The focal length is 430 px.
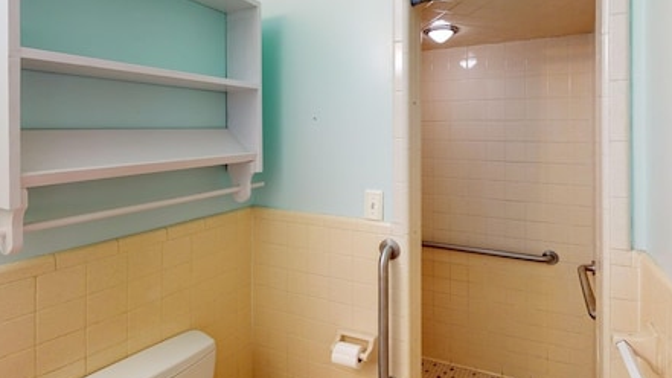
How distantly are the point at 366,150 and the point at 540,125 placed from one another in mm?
1172

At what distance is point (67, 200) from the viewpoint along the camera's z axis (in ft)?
3.97

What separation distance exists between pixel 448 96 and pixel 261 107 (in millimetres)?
1277

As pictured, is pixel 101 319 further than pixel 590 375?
No

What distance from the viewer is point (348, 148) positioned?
5.21 feet

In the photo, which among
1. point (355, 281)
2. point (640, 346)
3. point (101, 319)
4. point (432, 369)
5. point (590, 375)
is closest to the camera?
point (640, 346)

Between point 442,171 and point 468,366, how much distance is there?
45.6 inches

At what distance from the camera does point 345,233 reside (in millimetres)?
1585

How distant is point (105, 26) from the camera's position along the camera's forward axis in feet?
4.29

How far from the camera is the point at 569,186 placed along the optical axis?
2.10m

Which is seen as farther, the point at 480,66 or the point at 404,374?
the point at 480,66

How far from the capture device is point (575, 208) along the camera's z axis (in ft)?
6.82

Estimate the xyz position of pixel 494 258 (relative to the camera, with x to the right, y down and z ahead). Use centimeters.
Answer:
(89, 39, 232)

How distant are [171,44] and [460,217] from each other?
1.68m

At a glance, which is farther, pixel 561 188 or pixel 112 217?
pixel 561 188

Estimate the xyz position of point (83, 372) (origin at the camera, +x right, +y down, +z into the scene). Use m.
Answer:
(-0.68, 0.50, 1.23)

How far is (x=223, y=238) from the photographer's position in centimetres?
168

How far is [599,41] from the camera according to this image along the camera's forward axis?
46.6 inches

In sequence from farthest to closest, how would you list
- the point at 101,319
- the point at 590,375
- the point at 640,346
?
the point at 590,375
the point at 101,319
the point at 640,346

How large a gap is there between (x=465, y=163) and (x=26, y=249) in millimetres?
1995

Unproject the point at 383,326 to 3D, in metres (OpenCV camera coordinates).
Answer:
(0.16, 0.47, 1.42)

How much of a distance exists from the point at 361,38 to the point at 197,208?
32.6 inches

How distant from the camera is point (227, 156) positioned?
1.46 m
